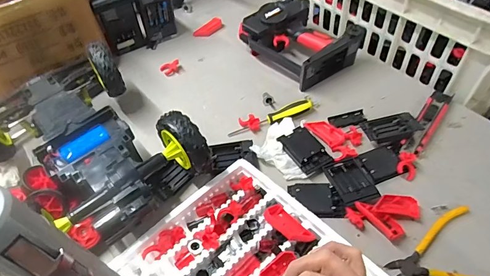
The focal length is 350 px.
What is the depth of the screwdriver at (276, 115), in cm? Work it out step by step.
Edges: (228, 134), (313, 108)
Real size across the view ≈ 15.5 cm
Size in the image = √((313 − 228)² + (134 − 108)²) = 89 px
Depth = focal length × real size / size in the image = 350 × 15.5 / 89 = 61.0 cm
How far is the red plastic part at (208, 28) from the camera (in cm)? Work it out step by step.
Edges: (194, 36), (220, 18)
Real size across the view ≈ 7.1 cm
Size in the image = √((220 − 194)² + (36 − 18)²) = 32 px
Depth = focal length × real size / size in the image = 350 × 7.1 / 32 = 77.7 cm
